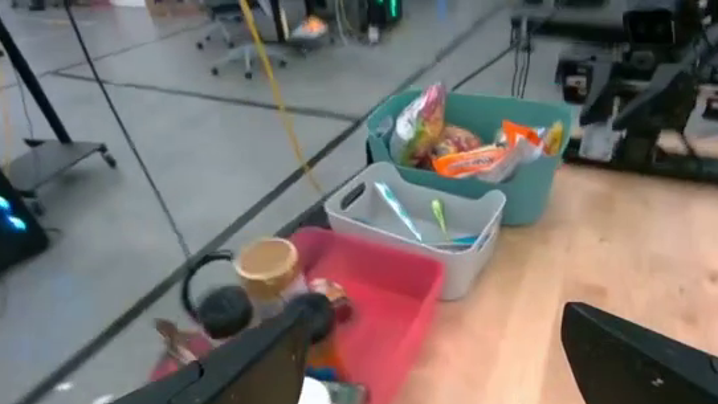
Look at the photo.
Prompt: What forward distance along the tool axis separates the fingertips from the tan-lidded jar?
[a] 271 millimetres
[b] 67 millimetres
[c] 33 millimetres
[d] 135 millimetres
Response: a

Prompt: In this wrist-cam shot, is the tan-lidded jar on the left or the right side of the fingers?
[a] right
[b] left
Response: b

